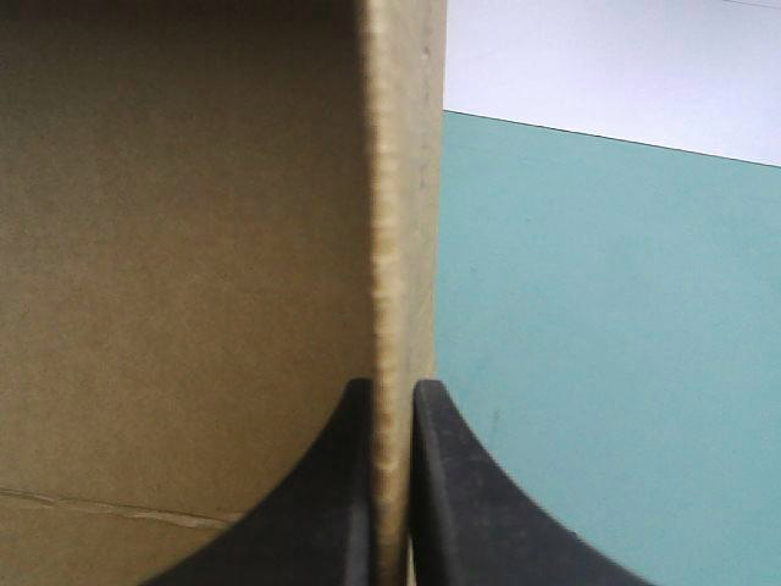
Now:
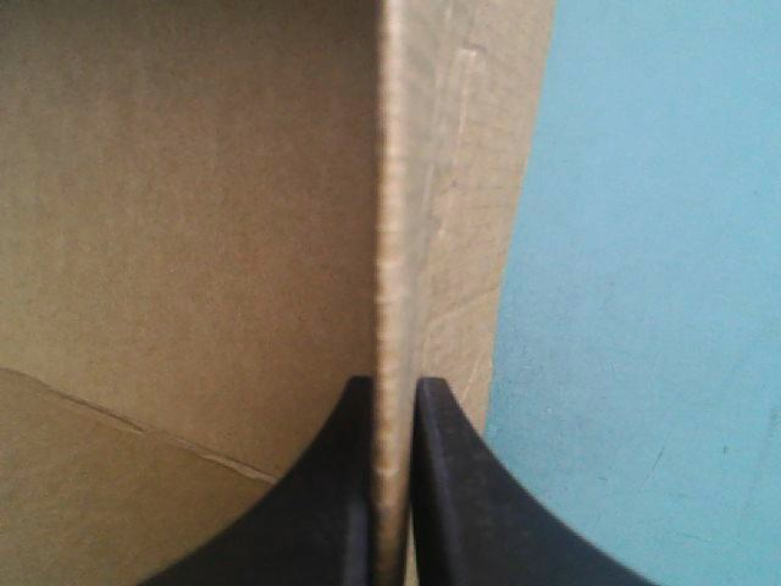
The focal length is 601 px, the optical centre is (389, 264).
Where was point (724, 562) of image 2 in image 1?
hidden
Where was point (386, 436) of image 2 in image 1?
moved
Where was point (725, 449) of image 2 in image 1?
hidden
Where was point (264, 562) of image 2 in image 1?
on the gripper
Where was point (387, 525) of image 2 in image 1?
moved
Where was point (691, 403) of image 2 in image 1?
hidden
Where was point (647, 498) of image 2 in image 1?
hidden
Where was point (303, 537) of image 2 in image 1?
on the gripper
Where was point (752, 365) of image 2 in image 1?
[469, 386]
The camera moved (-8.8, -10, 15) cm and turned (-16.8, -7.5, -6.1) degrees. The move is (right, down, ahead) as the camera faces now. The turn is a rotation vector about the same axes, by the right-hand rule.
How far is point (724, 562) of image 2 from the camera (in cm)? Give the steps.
Match in image 1: hidden, so can't triangulate
Depth by eye ≈ 34.5 cm
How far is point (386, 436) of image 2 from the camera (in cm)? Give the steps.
Match in image 1: it moved, so can't triangulate
Depth by eye ≈ 9.7 cm
